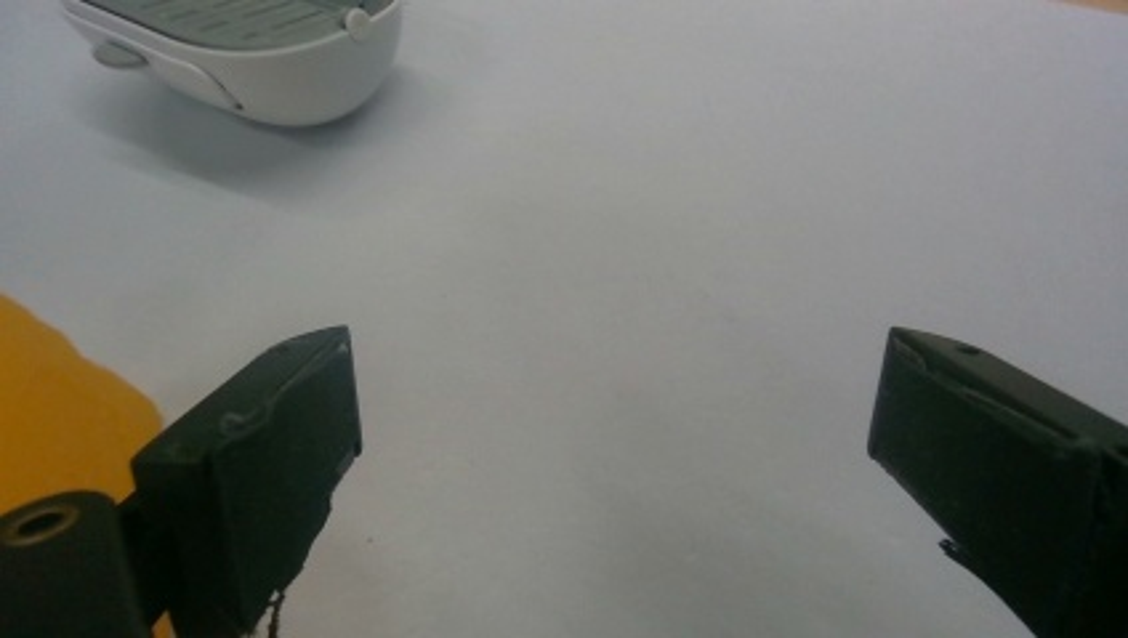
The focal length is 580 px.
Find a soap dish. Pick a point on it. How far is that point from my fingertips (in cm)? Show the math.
Where the fingertips would meet: pixel (608, 352), depth ≈ 11.2 cm
Soap dish: pixel (251, 54), depth ≈ 19.0 cm
Forward = object depth − fingertip depth = 19.0 − 11.2 = 7.8 cm
Right of the fingertips ≈ -11.2 cm
Down from the fingertips ≈ -9.4 cm
Total distance = √(forward² + right² + down²) = √(7.8² + (-11.2)² + (-9.4)²) = 16.6 cm
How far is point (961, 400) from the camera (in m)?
0.07
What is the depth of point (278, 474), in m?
0.07
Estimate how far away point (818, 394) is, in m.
0.17
